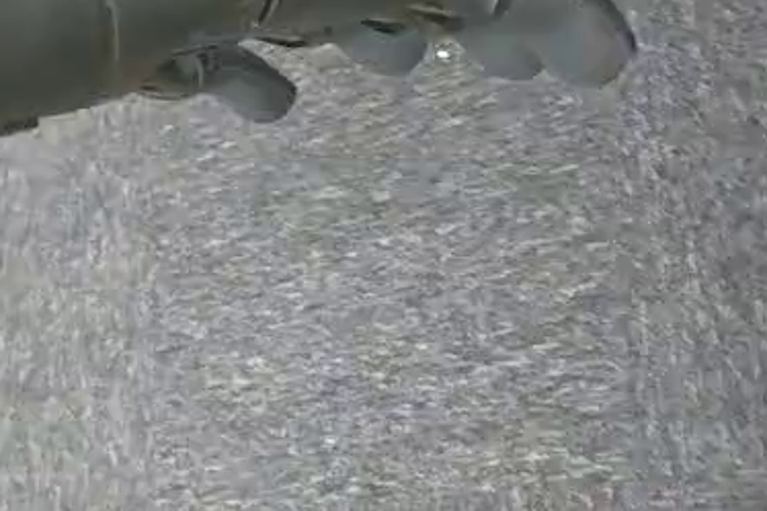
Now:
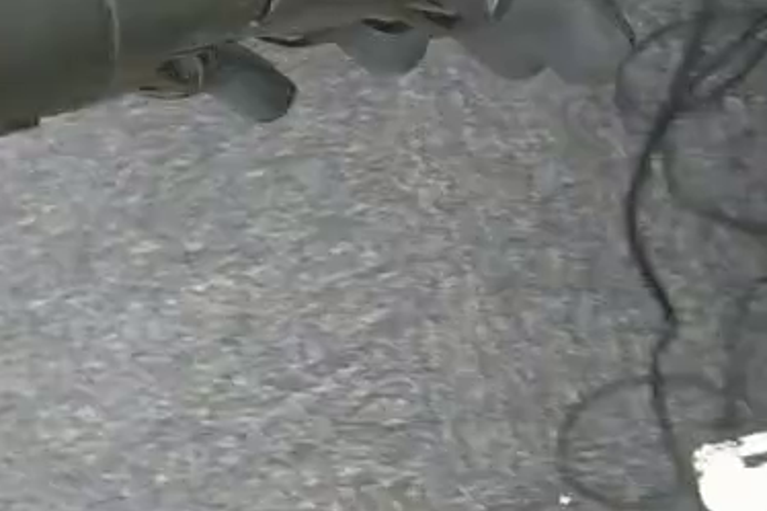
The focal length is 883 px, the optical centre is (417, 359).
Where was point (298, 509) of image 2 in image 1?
[475, 491]
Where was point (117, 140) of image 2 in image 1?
[307, 76]
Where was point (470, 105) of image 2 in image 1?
[708, 60]
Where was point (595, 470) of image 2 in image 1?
out of view
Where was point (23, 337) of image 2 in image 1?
[196, 277]
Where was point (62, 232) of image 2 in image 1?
[242, 171]
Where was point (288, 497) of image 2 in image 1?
[465, 477]
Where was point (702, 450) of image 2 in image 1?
out of view
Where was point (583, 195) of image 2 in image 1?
out of view
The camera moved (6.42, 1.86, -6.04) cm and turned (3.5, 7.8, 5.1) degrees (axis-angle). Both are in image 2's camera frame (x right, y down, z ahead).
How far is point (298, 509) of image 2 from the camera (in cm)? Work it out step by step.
In image 1: (475, 491)
Lens distortion: small
Corrected for the turn = (475, 491) rotated by (-3.5, -7.8, -5.1) degrees = (369, 546)
Parallax in x = 369 - 298 = 71 px
Pixels from centre = 369 - 417 = -48 px
Depth = (focal length · move right - pixels from centre · move ahead) / parallax = (883 · 6.42 - (-48) · (-6.04)) / 71 = (5668.86 - 289.92) / 71 = 5378.94 / 71 = 75.8 cm
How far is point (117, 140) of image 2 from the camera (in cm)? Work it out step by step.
In image 1: (307, 76)
Lens distortion: small
Corrected for the turn = (307, 76) rotated by (-3.5, -7.8, -5.1) degrees = (162, 144)
Parallax in x = 162 - 117 = 45 px
Pixels from centre = 162 - 417 = -255 px
Depth = (focal length · move right - pixels from centre · move ahead) / parallax = (883 · 6.42 - (-255) · (-6.04)) / 45 = (5668.86 - 1540.2) / 45 = 4128.66 / 45 = 91.7 cm
